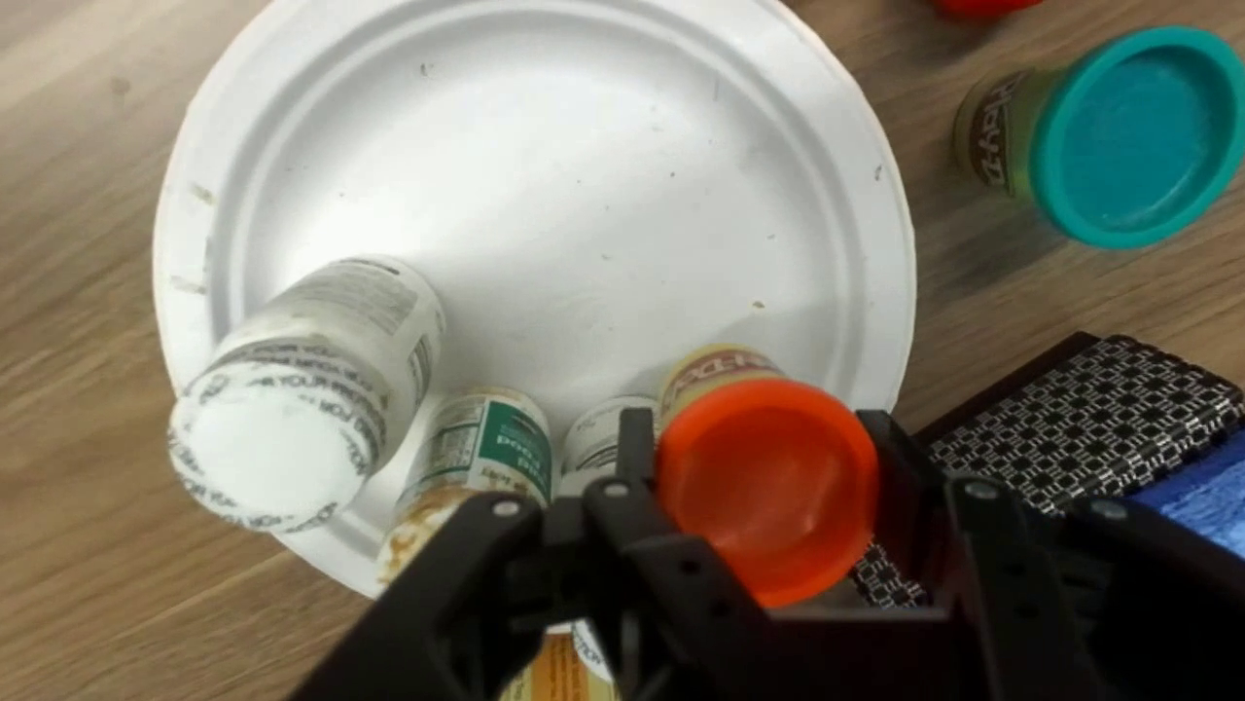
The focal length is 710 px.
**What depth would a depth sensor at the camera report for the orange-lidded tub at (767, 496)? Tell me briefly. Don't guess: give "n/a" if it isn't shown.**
The camera is 15.0 cm from the orange-lidded tub at (767, 496).

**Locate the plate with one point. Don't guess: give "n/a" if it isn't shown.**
(544, 174)

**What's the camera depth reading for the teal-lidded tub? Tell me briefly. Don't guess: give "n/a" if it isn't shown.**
That's 17.5 cm.

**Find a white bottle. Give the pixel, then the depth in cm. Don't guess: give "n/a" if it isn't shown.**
(311, 388), 14.2 cm

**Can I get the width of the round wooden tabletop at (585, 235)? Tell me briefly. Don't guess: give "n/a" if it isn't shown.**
n/a

